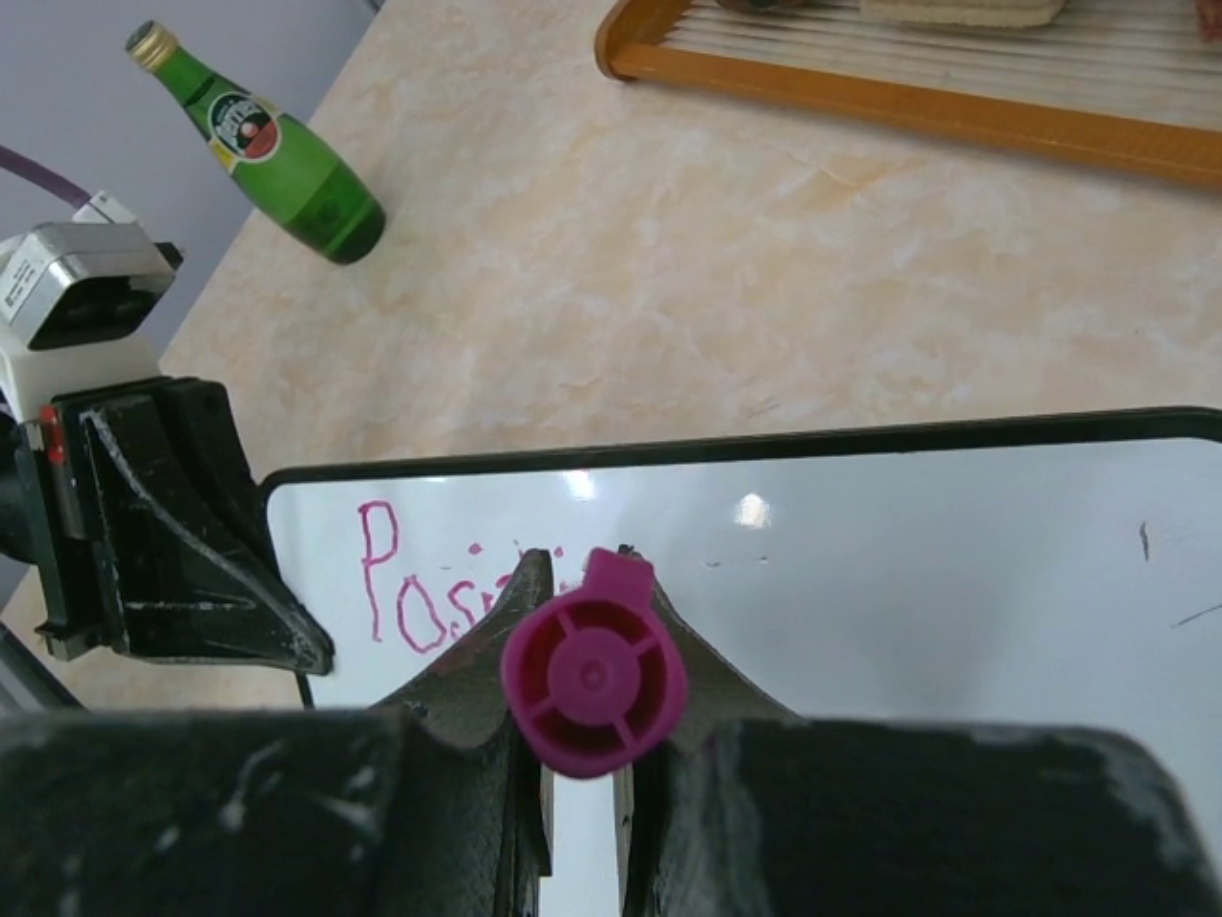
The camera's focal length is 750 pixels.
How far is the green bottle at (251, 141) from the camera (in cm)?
51.0
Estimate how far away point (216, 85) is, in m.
0.474
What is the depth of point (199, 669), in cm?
46.8
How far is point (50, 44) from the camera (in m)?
0.593
